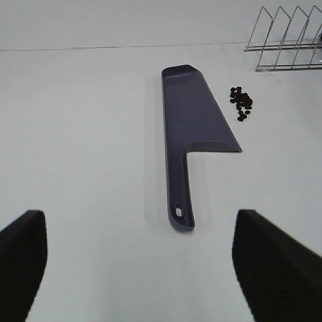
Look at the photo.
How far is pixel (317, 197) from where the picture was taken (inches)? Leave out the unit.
17.3

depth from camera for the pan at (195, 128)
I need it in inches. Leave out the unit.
19.7

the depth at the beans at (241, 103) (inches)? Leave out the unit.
21.4

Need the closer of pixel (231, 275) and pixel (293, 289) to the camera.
pixel (293, 289)

